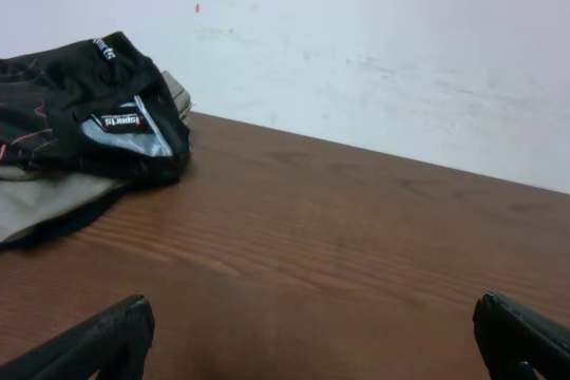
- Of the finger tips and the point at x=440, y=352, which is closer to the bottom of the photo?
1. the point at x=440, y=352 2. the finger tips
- 1.
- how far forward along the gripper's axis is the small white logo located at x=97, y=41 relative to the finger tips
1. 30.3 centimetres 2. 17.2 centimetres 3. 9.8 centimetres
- 1.
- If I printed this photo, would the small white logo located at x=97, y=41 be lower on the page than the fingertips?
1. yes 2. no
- 2.
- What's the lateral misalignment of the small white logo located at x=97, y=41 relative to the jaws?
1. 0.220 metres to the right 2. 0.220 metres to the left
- 2.
